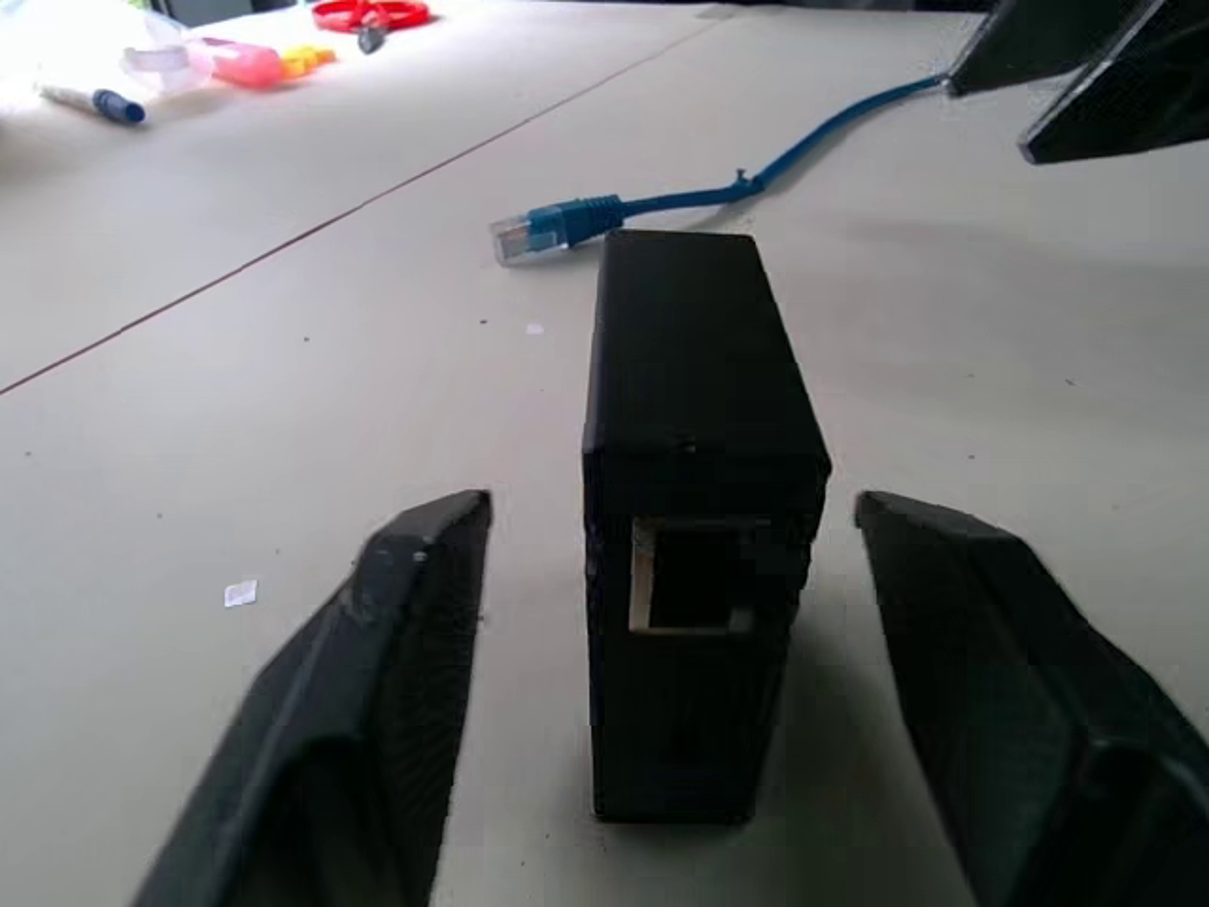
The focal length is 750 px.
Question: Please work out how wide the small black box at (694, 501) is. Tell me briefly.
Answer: The real-world width of the small black box at (694, 501) is close to 2.4 cm.

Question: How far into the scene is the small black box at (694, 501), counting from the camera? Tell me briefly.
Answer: The camera is separated from the small black box at (694, 501) by 7.6 cm.

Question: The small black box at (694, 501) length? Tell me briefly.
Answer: The overall length of the small black box at (694, 501) works out to 8.6 cm.

